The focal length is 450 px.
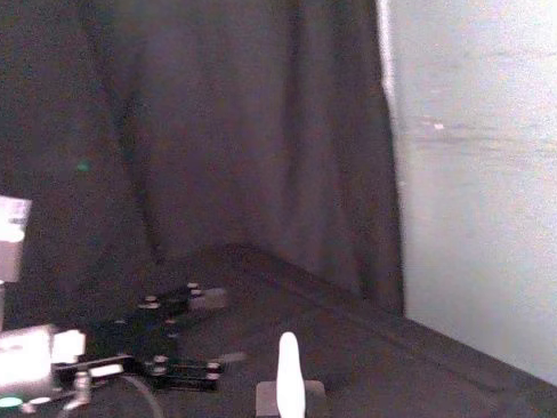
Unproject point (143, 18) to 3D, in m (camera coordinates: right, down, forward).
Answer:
(-0.222, -0.311, 0.736)

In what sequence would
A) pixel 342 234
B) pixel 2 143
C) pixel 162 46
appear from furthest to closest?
pixel 342 234
pixel 162 46
pixel 2 143

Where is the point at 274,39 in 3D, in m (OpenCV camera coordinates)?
(-0.008, -0.301, 0.810)

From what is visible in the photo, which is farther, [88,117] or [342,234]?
[342,234]

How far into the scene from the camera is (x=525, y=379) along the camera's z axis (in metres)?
0.43

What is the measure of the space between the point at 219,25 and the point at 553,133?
0.55 metres

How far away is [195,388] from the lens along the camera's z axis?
1.152 feet

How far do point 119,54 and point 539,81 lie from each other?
638mm

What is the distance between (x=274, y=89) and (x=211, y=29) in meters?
0.15

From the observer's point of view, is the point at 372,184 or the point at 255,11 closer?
the point at 255,11

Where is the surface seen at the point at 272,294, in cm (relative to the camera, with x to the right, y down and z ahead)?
(-1.0, 12.9, 67.6)

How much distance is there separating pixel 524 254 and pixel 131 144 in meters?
0.68

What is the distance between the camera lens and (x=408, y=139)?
868 millimetres

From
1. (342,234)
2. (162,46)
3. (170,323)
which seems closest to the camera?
(170,323)

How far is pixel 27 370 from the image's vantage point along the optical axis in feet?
1.09

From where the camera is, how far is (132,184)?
796mm

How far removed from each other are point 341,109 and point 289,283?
1.175 feet

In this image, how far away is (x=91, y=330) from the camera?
1.244 feet

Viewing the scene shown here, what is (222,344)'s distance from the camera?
1.846 ft

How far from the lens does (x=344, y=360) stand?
497 millimetres

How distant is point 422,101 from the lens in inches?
32.24

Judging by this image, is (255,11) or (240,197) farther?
(240,197)

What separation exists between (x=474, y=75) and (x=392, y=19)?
0.19 m
